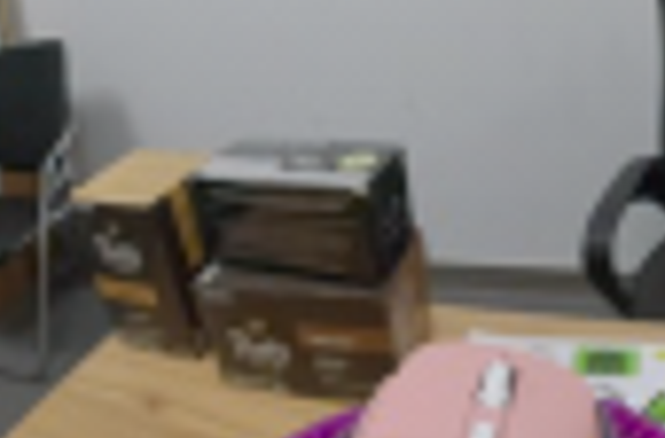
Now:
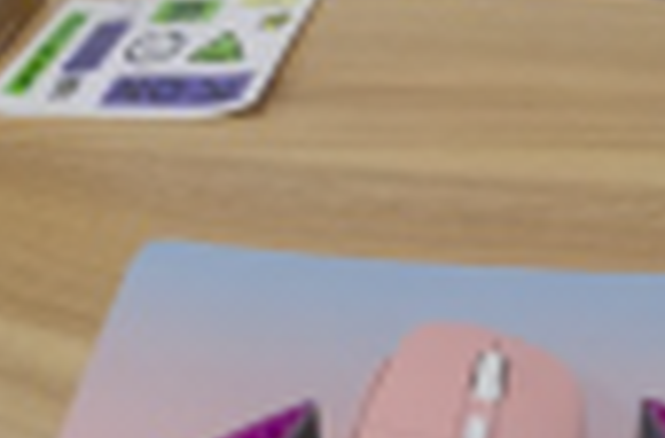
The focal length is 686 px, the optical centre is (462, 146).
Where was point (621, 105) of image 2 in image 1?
out of view
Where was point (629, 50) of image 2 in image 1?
out of view
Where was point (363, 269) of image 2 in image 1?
out of view
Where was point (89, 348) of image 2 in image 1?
out of view
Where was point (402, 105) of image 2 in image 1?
out of view
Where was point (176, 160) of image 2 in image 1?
out of view
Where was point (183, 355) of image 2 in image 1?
out of view
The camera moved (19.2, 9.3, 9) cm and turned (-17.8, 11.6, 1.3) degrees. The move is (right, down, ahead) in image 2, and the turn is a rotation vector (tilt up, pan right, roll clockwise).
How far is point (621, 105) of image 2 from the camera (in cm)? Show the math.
In image 1: out of view, so can't triangulate
Depth by eye ≈ 35.1 cm
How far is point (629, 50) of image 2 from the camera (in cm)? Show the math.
In image 1: out of view, so can't triangulate
Depth by eye ≈ 39.1 cm
